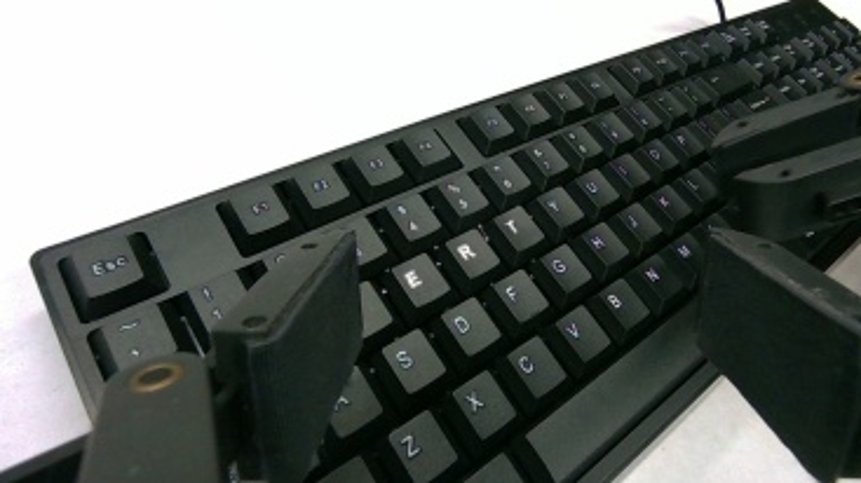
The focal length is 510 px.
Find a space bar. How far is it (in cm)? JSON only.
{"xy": [568, 441], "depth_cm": 13.4}
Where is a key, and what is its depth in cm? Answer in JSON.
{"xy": [111, 270], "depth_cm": 12.5}
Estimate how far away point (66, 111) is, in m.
0.17
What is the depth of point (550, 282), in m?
0.16
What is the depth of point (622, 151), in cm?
20.4
